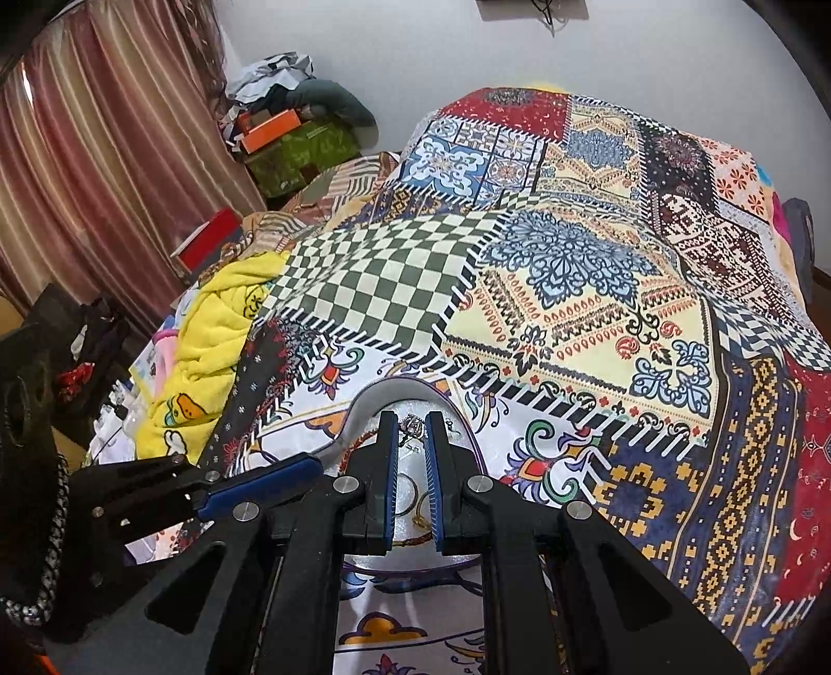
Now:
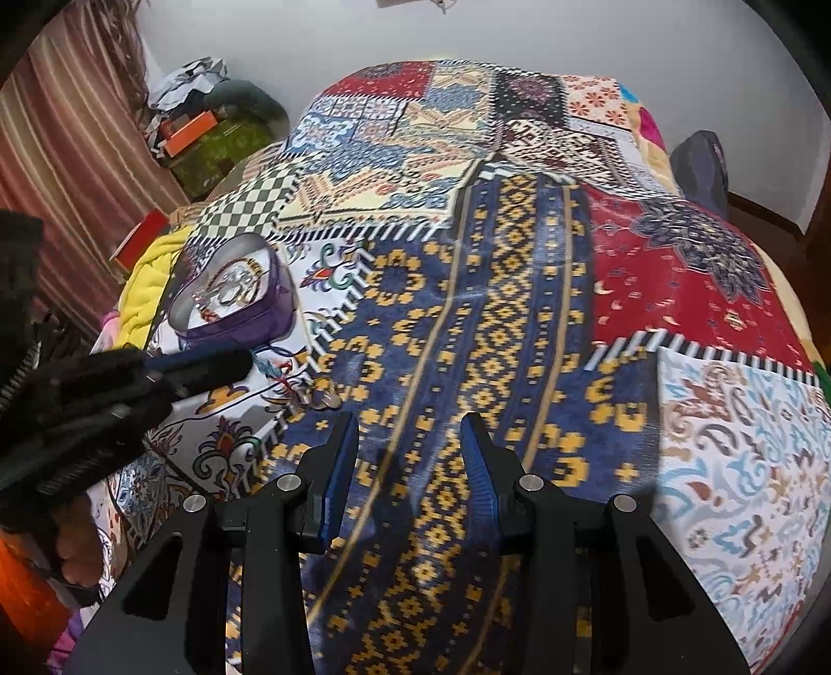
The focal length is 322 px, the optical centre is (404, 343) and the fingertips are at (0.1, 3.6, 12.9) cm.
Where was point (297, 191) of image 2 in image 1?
[473, 289]
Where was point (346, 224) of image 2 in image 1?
[579, 402]
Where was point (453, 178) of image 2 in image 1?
[701, 346]
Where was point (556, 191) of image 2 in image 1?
[789, 393]
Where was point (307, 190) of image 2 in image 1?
[494, 296]
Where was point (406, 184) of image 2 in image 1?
[648, 339]
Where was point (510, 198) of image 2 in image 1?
[757, 402]
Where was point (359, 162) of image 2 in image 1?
[572, 269]
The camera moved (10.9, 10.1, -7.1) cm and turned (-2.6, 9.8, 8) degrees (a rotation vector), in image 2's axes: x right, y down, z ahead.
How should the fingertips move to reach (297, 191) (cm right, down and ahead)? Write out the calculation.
In image 1: (473, 289)
Lens distortion: too large to triangulate
Depth by eye ≈ 27.7 cm
Right of the camera ≈ -10.5 cm
Down from the camera ≈ -14.9 cm
Offset = (right, down, depth) - fingertips = (-10.5, -14.9, 27.7) - (0.1, 3.6, 12.9) = (-10.6, -18.5, 14.8) cm
Between the fingers? no
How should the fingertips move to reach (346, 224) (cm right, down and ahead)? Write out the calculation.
In image 1: (579, 402)
Lens distortion: too large to triangulate
Depth by eye ≈ 22.7 cm
Right of the camera ≈ -4.4 cm
Down from the camera ≈ -8.9 cm
Offset = (right, down, depth) - fingertips = (-4.4, -8.9, 22.7) - (0.1, 3.6, 12.9) = (-4.5, -12.5, 9.8) cm
Between the fingers? no
